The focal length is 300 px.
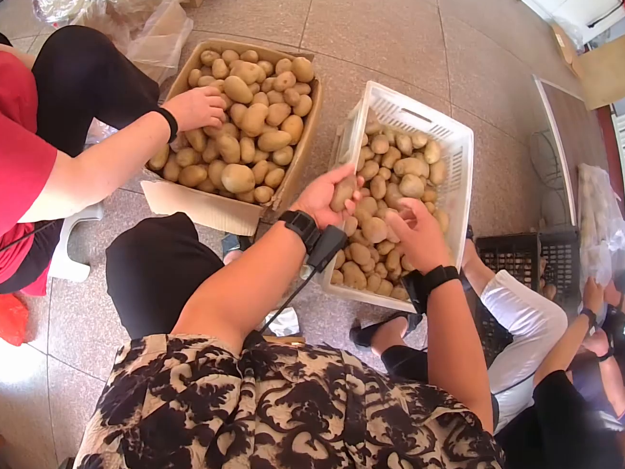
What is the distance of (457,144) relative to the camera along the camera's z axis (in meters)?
0.719

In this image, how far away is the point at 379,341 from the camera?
726mm

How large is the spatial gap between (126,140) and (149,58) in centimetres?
41.0

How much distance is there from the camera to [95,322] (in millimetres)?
675

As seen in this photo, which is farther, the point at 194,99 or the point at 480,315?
the point at 480,315

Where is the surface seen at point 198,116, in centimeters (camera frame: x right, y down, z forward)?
(-21.5, -22.7, 50.7)

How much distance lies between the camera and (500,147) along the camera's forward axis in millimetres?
1068

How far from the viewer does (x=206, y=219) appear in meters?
0.660

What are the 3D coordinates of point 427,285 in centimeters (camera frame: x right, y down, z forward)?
(17.2, 7.6, 41.2)

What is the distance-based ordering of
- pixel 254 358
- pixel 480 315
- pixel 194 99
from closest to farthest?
pixel 254 358 → pixel 194 99 → pixel 480 315

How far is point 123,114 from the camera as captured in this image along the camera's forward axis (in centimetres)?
46.7

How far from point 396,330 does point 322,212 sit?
47.1 centimetres

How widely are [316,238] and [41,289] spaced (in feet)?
2.087

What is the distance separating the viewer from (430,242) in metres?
0.403

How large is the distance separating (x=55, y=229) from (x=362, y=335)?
0.763 meters

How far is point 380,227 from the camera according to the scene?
2.024ft

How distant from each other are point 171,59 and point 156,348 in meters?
0.755

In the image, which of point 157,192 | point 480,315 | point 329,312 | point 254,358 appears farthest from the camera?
point 480,315

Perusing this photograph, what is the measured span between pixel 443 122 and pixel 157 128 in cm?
65.8

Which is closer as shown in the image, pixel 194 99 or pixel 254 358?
pixel 254 358

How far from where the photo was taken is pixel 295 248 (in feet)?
1.399

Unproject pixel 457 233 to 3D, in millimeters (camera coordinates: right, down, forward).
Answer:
(346, 2, 643)
